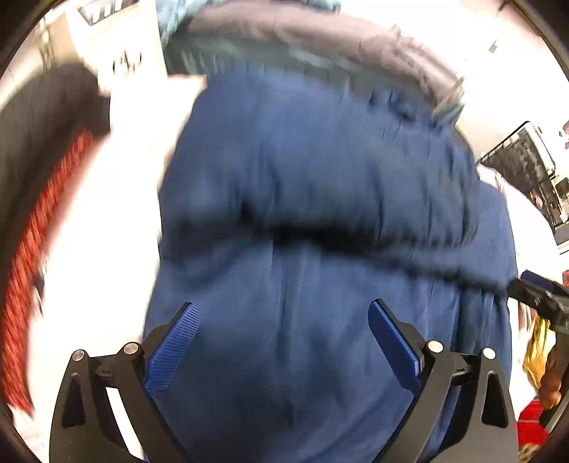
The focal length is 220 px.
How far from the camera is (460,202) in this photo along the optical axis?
21.0 centimetres

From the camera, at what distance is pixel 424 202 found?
0.666ft

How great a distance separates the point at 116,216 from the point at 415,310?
37.7 cm

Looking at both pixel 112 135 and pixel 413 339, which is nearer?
pixel 413 339

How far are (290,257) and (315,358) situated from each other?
0.105m

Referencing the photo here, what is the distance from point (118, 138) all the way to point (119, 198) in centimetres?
12.0

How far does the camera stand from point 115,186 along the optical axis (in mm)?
219

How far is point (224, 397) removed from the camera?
15.7cm

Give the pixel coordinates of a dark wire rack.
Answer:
(526,171)

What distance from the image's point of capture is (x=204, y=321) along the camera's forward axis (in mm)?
187

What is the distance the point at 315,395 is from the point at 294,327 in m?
0.073

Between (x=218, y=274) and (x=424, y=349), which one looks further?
(x=218, y=274)

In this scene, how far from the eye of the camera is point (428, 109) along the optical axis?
51.3 cm

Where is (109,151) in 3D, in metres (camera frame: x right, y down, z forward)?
(-0.257, -0.128, 0.235)

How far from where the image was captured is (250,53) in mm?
649

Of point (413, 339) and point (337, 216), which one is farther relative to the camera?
point (337, 216)

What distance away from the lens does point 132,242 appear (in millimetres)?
202

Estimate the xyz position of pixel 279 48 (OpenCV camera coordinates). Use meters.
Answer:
(-0.007, -0.692, 0.589)
